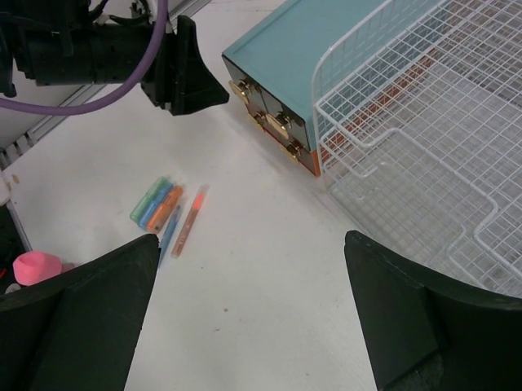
Operator: If the brass handle located at (241, 89) were moved to the right, would it end up farther from the gripper?
Robot: nope
Operator: Right or left — which way should the gripper go to line up with the teal drawer box located at (271, 63)?
Robot: right
Operator: If we drive the gripper forward 20 in, do the fingertips go past the point where they'd be even with the teal drawer box located at (271, 63)?
Robot: yep
